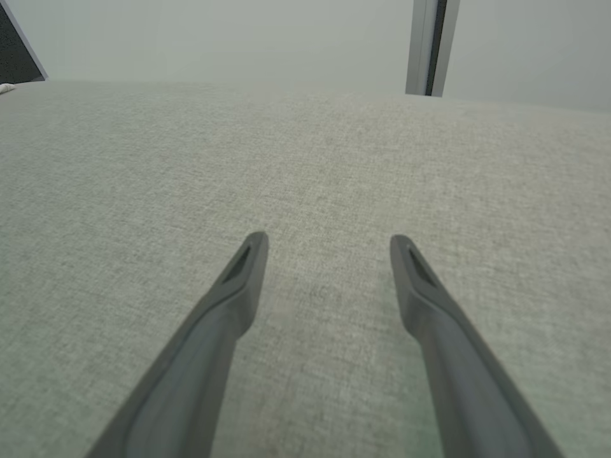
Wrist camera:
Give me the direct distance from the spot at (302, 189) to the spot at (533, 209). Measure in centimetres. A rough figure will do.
11 centimetres
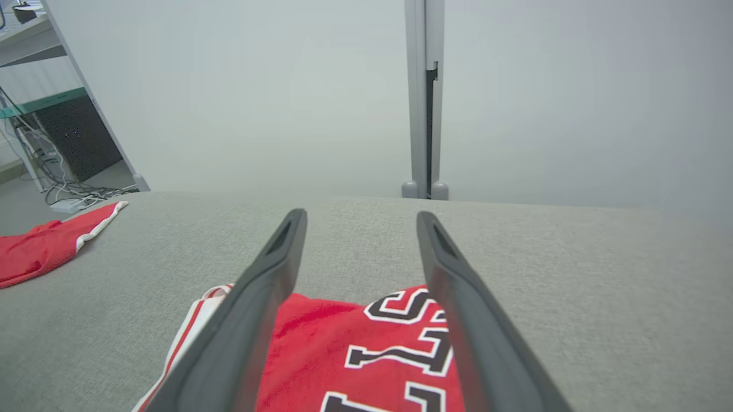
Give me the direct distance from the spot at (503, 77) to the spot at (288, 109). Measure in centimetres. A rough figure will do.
47 centimetres
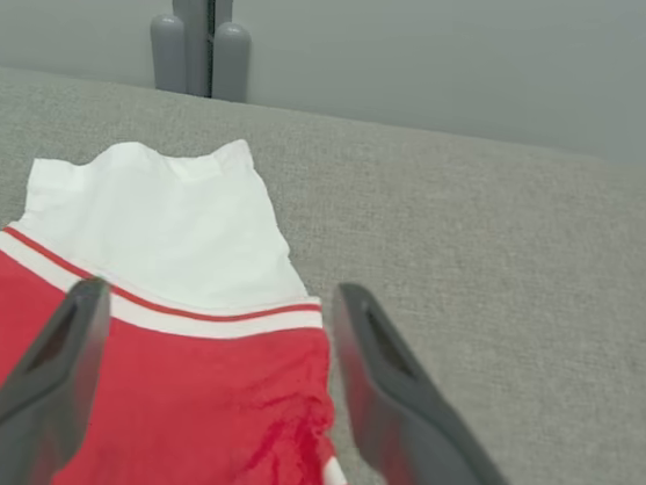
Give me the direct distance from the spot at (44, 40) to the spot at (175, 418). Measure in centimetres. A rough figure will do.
57 centimetres
